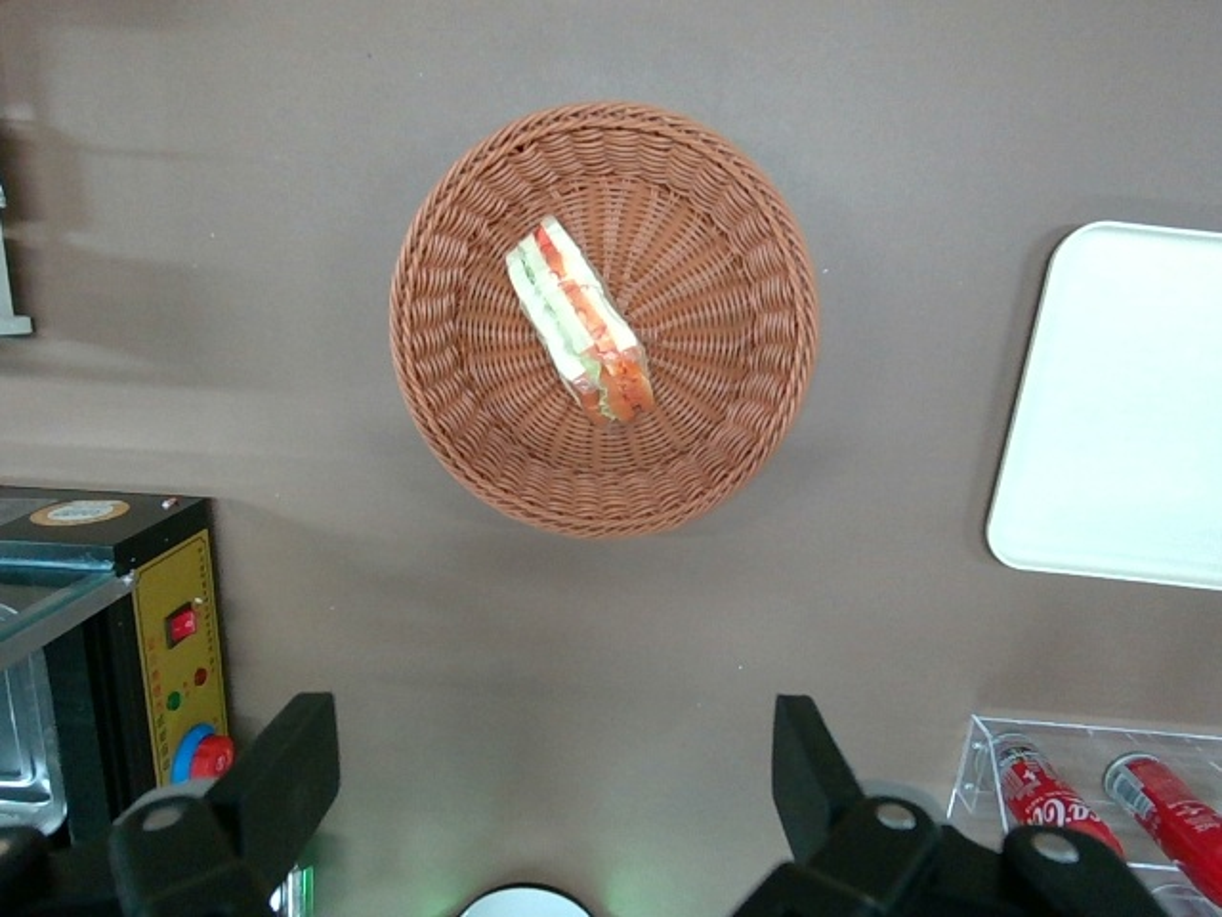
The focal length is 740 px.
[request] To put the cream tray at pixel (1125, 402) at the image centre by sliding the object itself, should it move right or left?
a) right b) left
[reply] b
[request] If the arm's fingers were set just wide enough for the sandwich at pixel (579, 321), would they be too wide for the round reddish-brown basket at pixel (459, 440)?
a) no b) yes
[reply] a
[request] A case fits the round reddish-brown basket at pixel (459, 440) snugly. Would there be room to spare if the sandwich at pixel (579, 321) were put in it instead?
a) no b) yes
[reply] b
